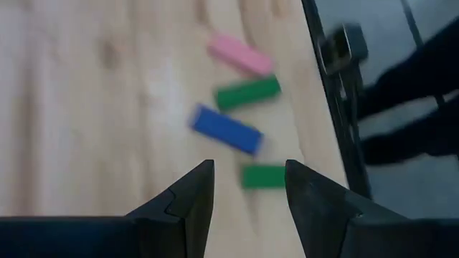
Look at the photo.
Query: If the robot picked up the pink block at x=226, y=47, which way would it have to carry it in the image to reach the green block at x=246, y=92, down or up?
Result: down
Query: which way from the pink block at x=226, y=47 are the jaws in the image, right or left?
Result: right
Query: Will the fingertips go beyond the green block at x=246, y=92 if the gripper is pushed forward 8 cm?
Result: no
